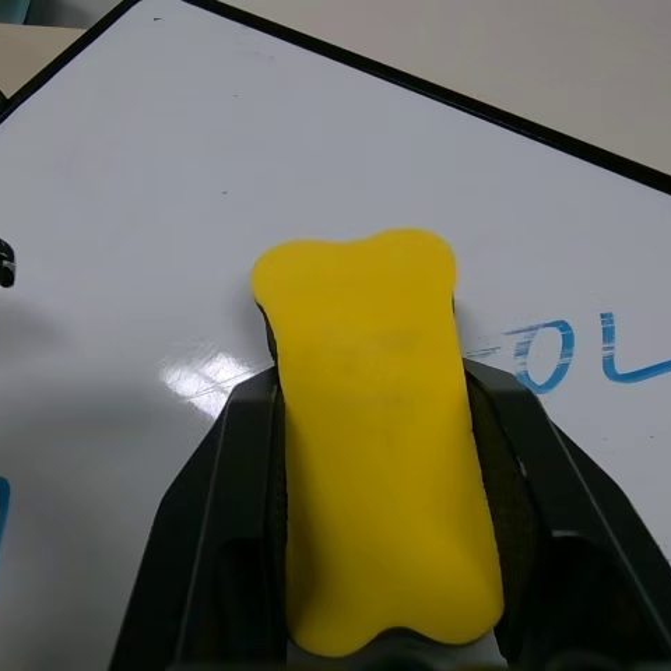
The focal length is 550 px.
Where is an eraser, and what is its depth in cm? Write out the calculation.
Pixel: (378, 446)
Endpoints: (355, 241), (398, 626)
Size in pixels = √((398 - 355)² + (626 - 241)²) = 387 px
Actual size ≈ 6.4 cm
Distance = focal length × actual size / size in pixels = 550 × 6.4 / 387 = 9.1 cm
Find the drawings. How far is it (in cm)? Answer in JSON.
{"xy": [610, 357], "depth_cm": 11.0}
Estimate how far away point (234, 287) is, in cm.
12.7
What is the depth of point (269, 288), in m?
0.100
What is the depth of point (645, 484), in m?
0.101
